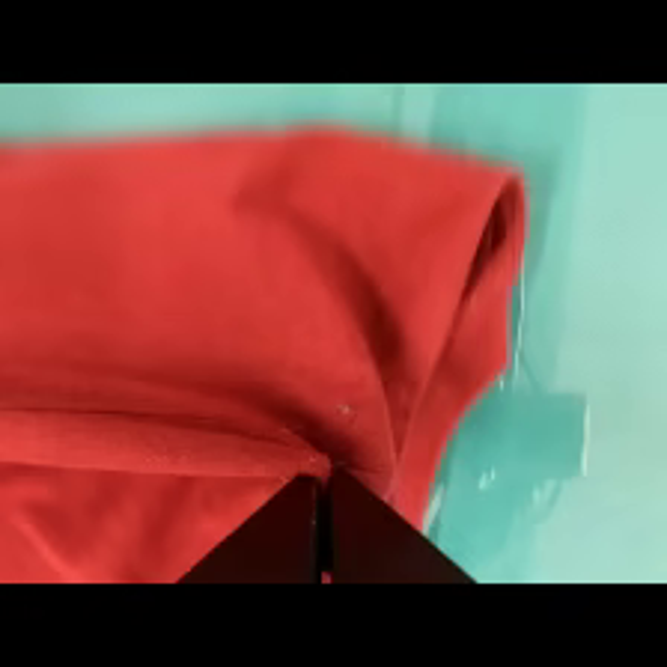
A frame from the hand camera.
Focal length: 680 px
the spot at [346, 507] depth - 0.136 metres
the spot at [665, 471] depth - 0.216 metres
the spot at [543, 424] depth - 0.220 metres
the spot at [415, 555] depth - 0.113 metres
the spot at [412, 528] depth - 0.124 metres
